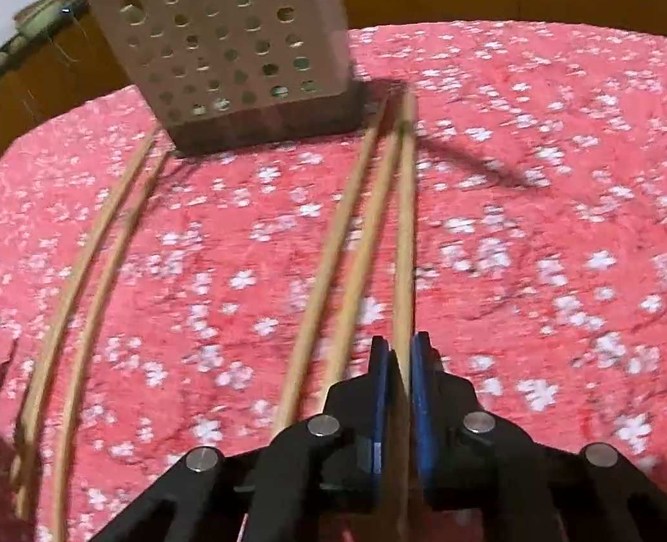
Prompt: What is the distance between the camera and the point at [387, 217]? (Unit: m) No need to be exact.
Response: around 0.17 m

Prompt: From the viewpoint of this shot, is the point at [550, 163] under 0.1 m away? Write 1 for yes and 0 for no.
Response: 0

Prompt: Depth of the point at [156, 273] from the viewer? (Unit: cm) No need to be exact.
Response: around 19 cm

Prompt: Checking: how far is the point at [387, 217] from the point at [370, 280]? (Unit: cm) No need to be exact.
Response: around 3 cm

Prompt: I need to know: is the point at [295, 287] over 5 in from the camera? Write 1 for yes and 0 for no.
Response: 1

